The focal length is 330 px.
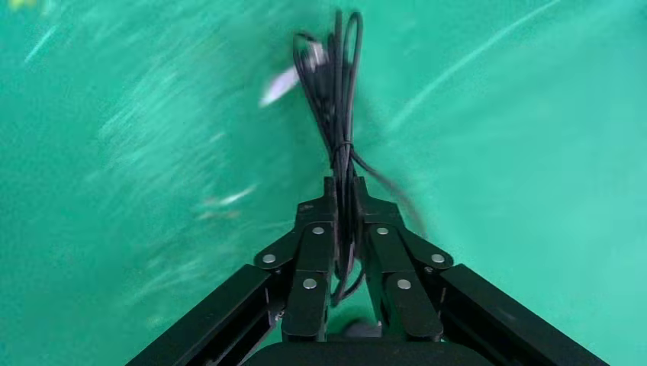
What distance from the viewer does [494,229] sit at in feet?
0.70

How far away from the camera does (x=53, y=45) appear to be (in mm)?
171

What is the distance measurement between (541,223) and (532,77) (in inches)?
3.84

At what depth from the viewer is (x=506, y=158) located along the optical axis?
21.5 centimetres

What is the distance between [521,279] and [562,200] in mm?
62

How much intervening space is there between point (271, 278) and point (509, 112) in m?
0.20

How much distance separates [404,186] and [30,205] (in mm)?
201

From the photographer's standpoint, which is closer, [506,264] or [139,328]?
[139,328]

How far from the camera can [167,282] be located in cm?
17.7

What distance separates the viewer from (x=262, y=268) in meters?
0.10

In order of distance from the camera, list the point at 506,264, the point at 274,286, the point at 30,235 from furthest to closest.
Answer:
the point at 506,264, the point at 30,235, the point at 274,286

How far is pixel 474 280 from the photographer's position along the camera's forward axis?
3.56 inches

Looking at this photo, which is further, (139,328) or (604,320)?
(604,320)

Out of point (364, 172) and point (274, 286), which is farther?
point (364, 172)

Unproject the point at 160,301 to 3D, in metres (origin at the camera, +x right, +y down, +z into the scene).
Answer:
(-0.088, 0.061, 0.176)

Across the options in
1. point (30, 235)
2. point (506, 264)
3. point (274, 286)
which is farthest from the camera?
point (506, 264)

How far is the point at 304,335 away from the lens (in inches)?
2.88

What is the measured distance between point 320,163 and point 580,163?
18.0cm

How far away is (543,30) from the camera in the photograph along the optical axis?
0.22m

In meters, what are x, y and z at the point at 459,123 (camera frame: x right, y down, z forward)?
(0.085, -0.040, 0.210)

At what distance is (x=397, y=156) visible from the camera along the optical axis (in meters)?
0.20

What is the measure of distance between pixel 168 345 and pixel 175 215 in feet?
0.39

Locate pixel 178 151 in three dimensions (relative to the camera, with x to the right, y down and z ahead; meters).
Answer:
(-0.080, -0.019, 0.180)
